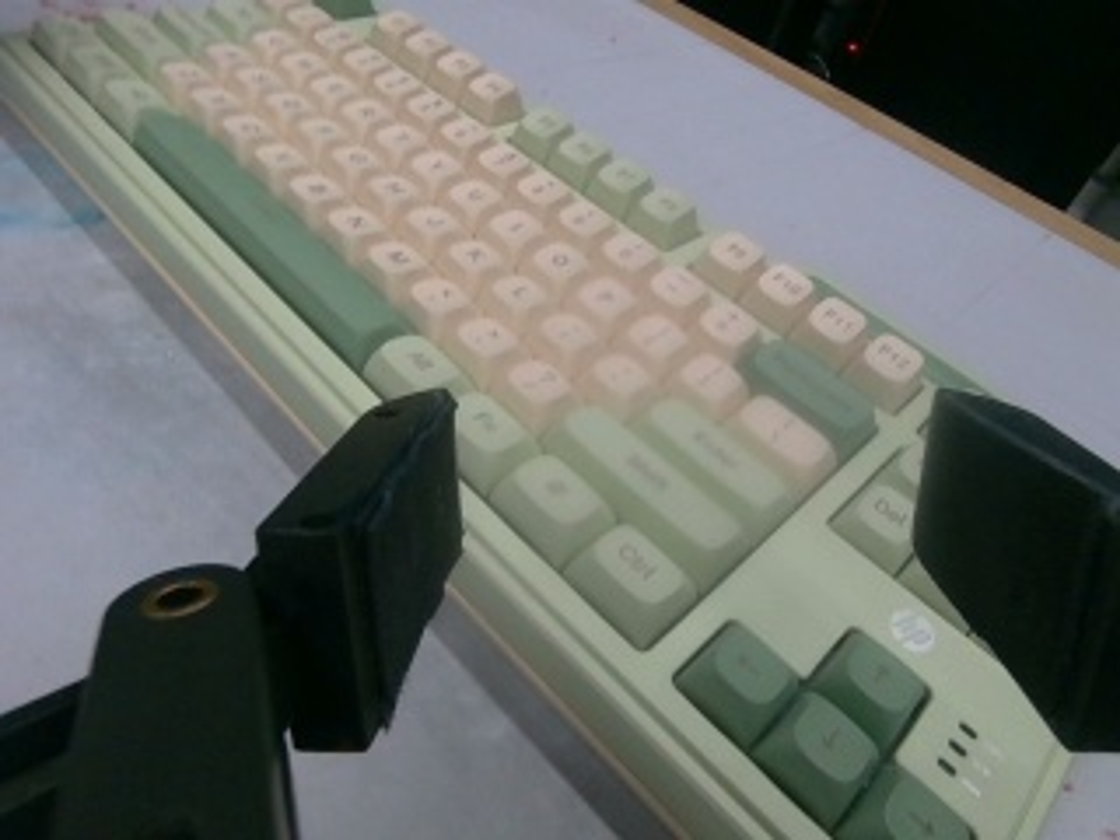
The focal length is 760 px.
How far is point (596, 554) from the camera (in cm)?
15.2
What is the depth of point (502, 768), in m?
0.146
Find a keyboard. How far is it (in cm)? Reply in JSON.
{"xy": [414, 239], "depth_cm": 21.4}
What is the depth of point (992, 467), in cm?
8.6
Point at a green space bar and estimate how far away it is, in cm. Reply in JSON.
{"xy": [327, 292], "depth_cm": 18.8}
